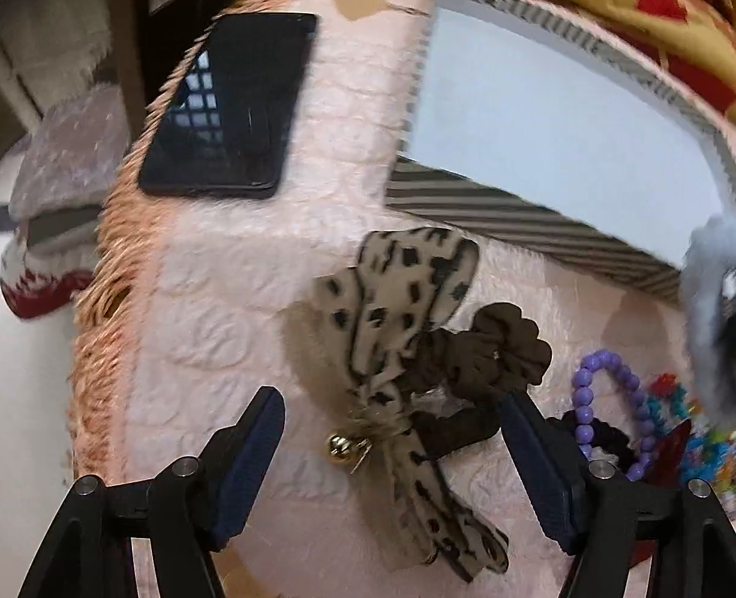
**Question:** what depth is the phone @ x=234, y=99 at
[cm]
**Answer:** 17 centimeters

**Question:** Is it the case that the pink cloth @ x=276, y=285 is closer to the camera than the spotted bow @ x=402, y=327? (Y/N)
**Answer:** N

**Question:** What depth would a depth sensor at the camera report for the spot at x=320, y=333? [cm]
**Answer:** 12 centimeters

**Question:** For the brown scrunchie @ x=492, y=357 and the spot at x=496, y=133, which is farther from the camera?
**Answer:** the spot at x=496, y=133

